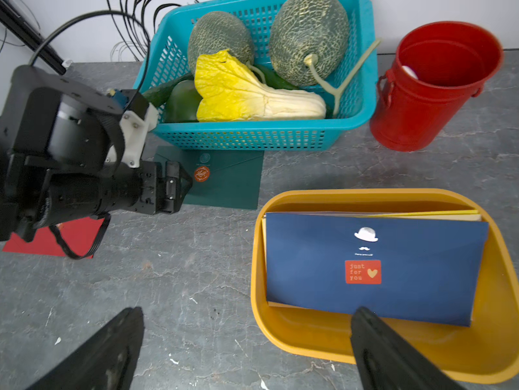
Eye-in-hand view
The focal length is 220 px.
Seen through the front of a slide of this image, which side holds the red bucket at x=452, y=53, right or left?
right
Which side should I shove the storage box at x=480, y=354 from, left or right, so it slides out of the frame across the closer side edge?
left
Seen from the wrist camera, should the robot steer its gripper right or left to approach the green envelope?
left
